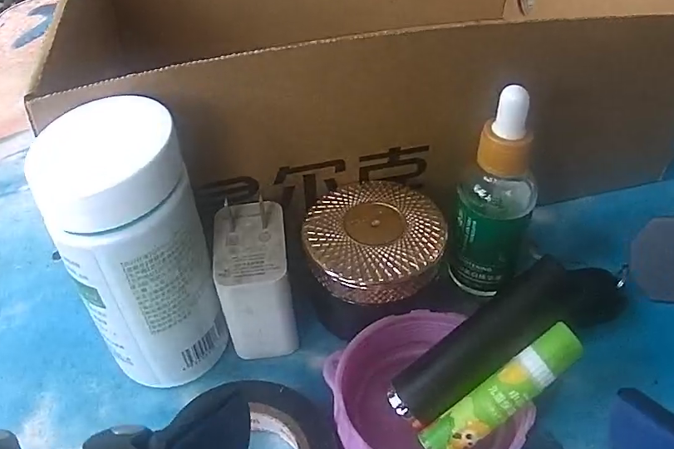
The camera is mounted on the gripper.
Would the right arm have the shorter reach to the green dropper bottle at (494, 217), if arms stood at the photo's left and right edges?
yes
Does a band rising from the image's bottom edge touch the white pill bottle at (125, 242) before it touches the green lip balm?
no
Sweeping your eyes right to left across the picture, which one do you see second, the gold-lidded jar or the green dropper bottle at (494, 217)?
the gold-lidded jar
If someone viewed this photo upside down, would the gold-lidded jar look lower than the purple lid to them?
yes
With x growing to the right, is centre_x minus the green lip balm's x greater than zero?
no
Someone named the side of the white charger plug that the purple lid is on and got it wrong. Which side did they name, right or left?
left
